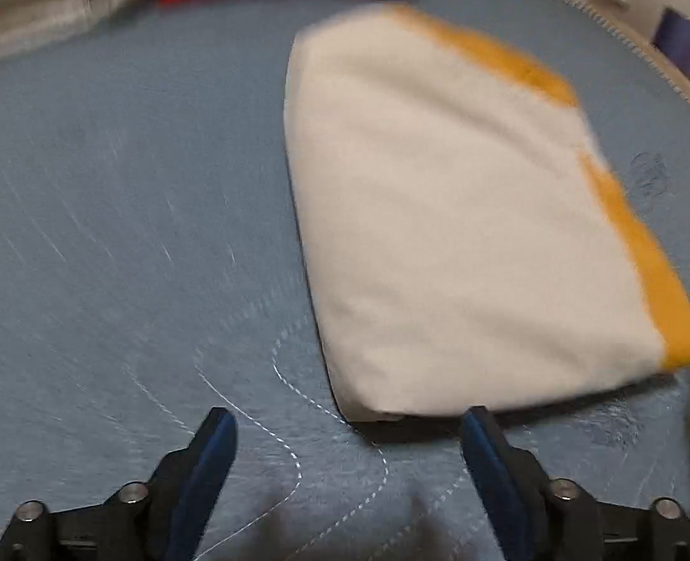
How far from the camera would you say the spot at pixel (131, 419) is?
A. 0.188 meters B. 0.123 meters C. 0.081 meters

A.

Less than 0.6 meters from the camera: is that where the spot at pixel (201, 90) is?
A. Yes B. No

A.

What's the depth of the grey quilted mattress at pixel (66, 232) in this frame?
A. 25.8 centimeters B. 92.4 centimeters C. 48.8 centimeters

A.

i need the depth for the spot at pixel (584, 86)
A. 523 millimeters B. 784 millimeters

A.

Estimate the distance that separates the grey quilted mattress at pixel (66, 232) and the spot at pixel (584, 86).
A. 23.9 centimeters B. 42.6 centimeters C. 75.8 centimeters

C.

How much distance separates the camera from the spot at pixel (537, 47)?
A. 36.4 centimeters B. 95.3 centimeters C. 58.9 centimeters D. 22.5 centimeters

C.

